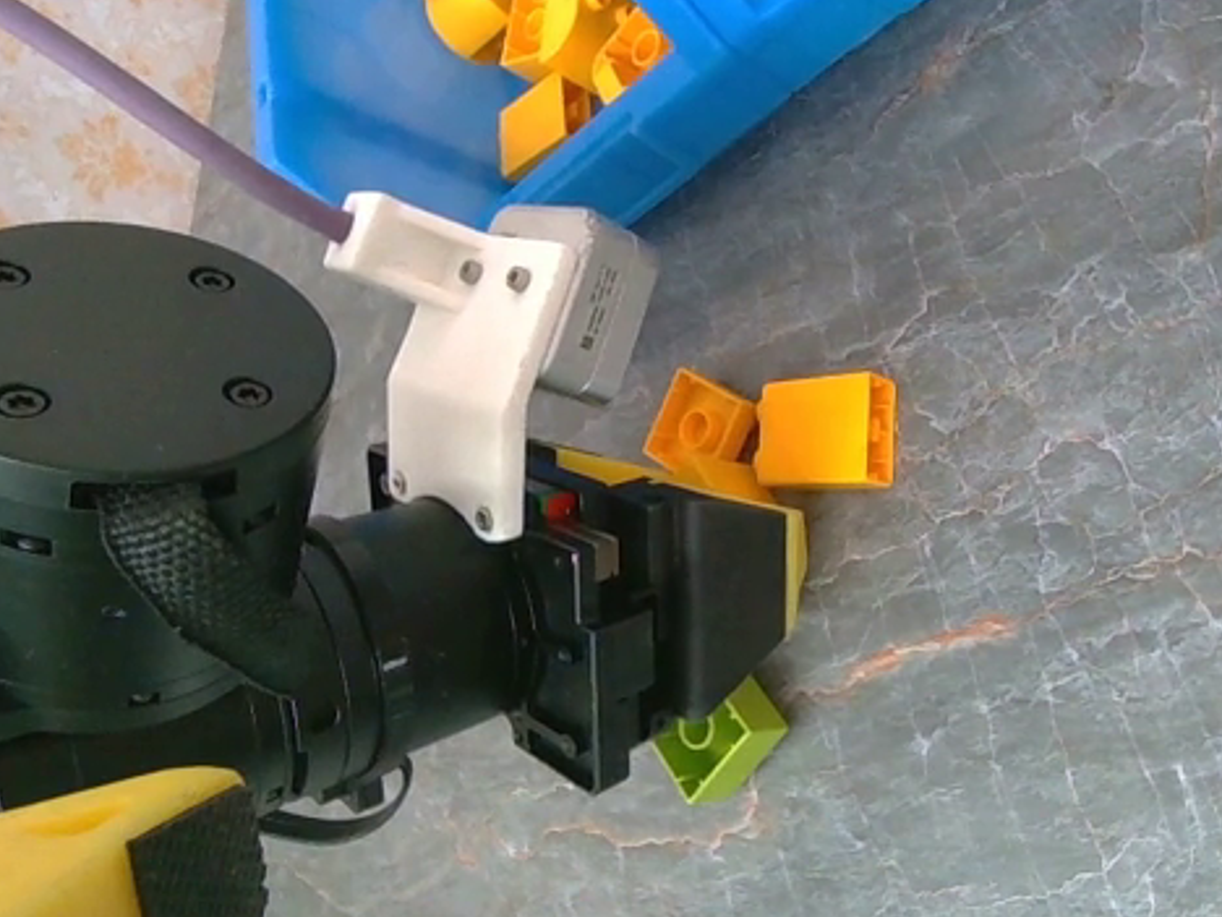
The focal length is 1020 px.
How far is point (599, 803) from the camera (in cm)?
34.9
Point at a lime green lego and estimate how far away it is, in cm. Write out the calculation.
Pixel: (714, 753)
Edges: (675, 778), (777, 710)
Apparent size = √((777 − 675)² + (778 − 710)²) = 123 px
Actual size ≈ 3.6 cm
Distance = focal length × actual size ÷ apparent size = 1020 × 3.6 ÷ 123 = 29.9 cm
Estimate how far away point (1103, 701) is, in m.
0.25
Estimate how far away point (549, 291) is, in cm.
21.3
